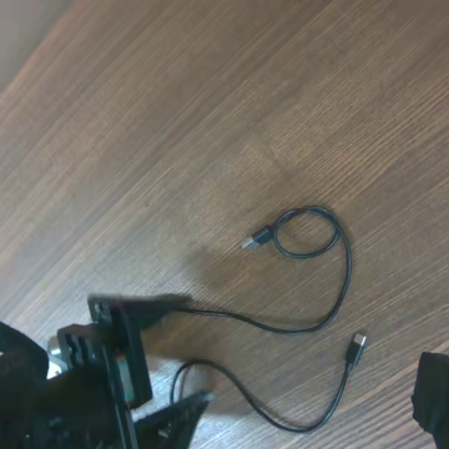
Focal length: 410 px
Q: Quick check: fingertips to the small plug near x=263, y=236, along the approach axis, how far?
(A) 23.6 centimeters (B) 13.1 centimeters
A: (A)
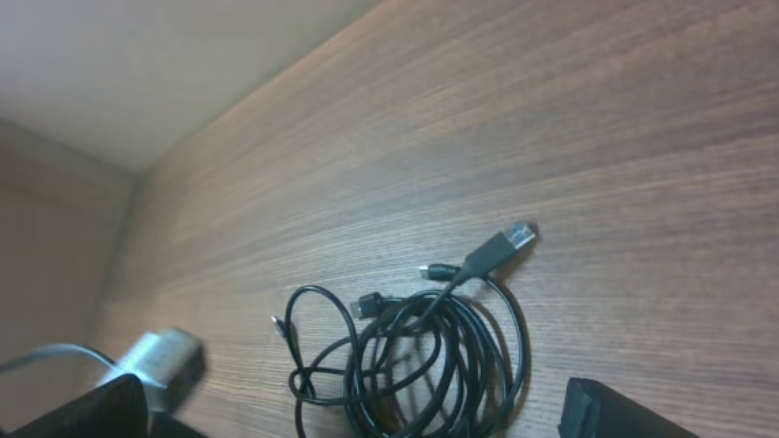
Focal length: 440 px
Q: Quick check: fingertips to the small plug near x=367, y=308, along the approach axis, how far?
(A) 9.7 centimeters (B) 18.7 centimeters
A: (B)
